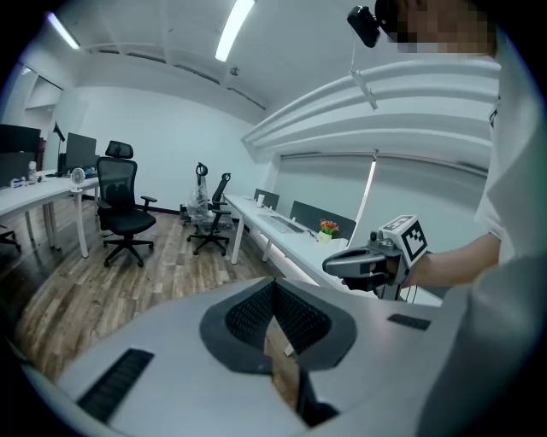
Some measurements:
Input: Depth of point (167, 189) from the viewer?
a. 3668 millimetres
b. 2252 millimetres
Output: b.
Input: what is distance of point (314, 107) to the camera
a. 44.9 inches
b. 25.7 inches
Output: a.
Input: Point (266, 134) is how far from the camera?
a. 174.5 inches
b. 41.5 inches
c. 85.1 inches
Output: c.
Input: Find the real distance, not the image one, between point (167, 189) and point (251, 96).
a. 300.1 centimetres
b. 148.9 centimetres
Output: a.
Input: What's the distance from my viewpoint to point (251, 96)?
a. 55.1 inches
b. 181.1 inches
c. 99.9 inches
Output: c.
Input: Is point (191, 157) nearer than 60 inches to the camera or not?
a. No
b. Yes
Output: a.
